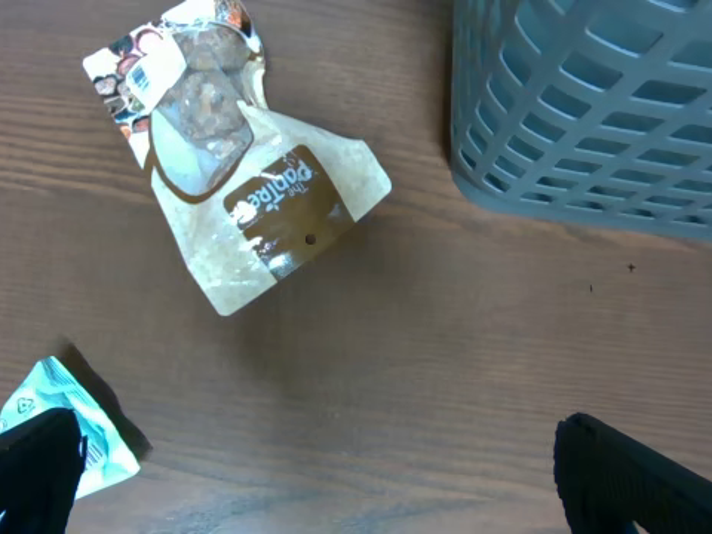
Q1. Is the gap between the camera and the spot at pixel <370, 462> smaller than 13 cm? Format: JSON
A1. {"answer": false}

Q2. Estimate depth: the spot at pixel <202, 86>. Measure in cm. Format: JSON
A2. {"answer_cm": 33.8}

Q3. Next: the spot at pixel <500, 236> or the spot at pixel <387, 433>, which is closer to the camera? Format: JSON
A3. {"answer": "spot at pixel <387, 433>"}

Q4. Tell me the distance between the spot at pixel <211, 122> and the spot at pixel <202, 86>. Measure in cm. Format: JSON
A4. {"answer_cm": 2.6}

Q5. Am I right that the spot at pixel <260, 356> is closer to the camera than the spot at pixel <580, 239>, or not? Format: JSON
A5. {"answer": true}

